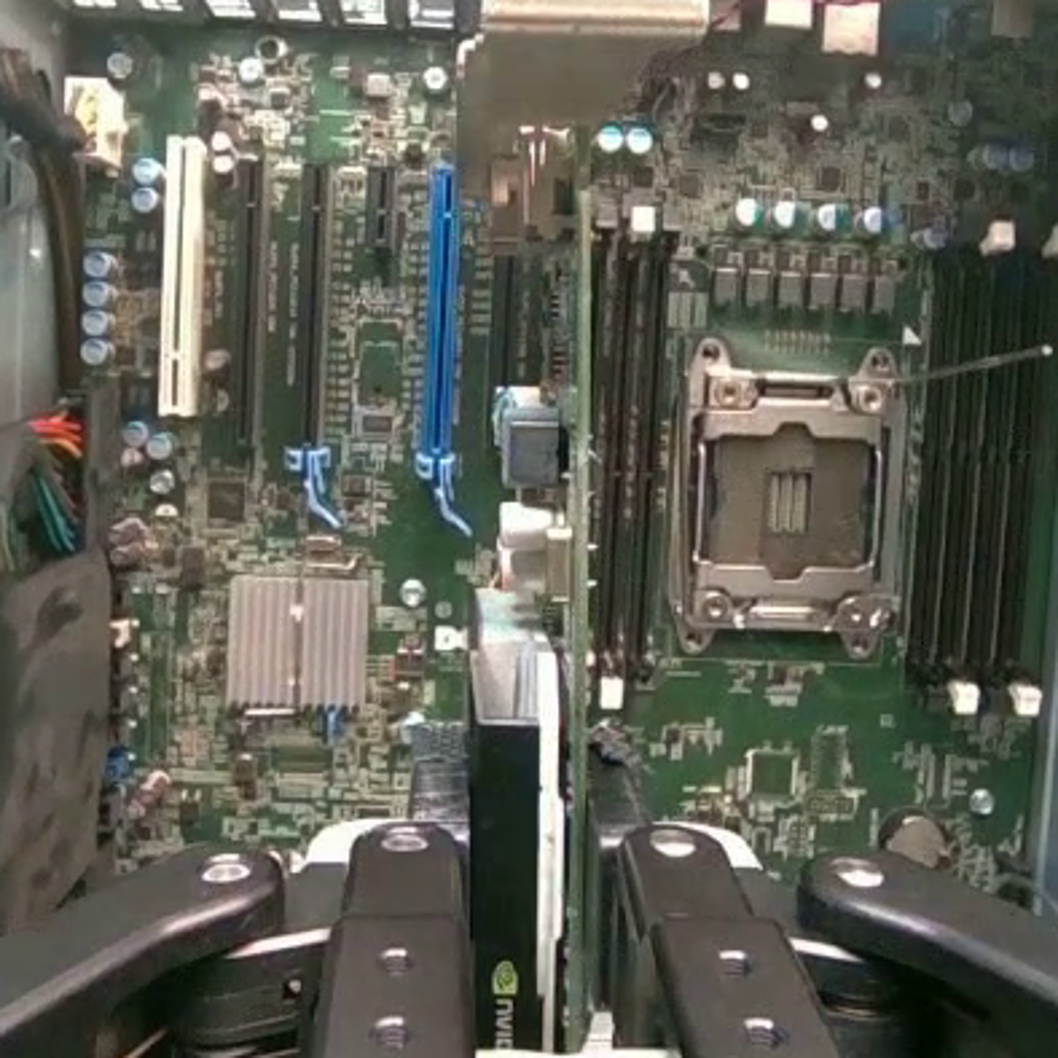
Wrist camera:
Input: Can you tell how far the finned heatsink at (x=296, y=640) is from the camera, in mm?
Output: 339 millimetres
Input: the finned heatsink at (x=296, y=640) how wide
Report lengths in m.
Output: 0.043 metres
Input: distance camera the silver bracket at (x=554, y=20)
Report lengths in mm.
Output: 110 millimetres
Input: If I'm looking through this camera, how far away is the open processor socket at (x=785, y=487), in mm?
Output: 345 millimetres
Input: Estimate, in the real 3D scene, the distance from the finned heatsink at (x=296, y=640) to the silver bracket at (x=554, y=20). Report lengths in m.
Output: 0.262 metres
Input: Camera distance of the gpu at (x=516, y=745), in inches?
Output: 4.8 inches
